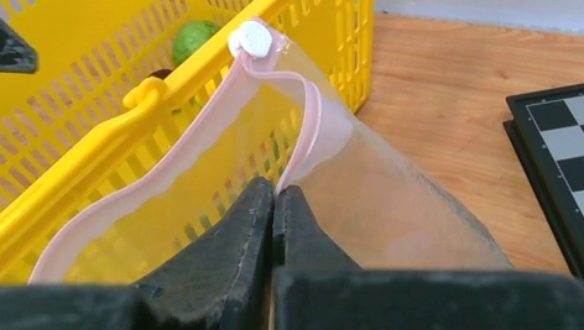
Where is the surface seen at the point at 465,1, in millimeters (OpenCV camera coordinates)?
(224, -210, 666)

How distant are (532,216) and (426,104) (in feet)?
0.569

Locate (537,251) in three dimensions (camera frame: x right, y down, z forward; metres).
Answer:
(0.208, 0.073, 0.452)

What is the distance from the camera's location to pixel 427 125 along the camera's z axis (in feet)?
1.862

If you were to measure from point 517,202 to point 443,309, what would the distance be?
19.52 inches

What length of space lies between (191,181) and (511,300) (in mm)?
183

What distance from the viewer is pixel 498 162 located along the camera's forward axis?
0.518m

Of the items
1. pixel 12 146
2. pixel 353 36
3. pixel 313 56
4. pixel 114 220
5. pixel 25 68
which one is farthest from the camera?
pixel 12 146

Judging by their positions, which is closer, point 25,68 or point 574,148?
point 25,68

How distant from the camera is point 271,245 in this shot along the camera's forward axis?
108 mm

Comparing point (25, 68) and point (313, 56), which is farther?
point (313, 56)

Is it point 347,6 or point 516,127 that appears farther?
point 516,127

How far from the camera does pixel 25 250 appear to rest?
27.0 centimetres

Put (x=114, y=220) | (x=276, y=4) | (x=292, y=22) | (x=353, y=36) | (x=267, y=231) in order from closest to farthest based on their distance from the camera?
(x=267, y=231) → (x=114, y=220) → (x=276, y=4) → (x=292, y=22) → (x=353, y=36)

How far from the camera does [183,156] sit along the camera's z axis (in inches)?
7.96

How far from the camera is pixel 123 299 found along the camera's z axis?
37 mm

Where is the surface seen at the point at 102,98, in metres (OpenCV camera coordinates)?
(-0.223, -0.079, 0.620)

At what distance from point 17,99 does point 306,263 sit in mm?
542

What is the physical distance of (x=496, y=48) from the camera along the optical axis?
0.623 m

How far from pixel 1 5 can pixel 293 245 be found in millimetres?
518

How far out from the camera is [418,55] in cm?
64.4

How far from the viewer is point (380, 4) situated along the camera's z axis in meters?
0.727

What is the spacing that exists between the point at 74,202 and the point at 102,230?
8.9cm
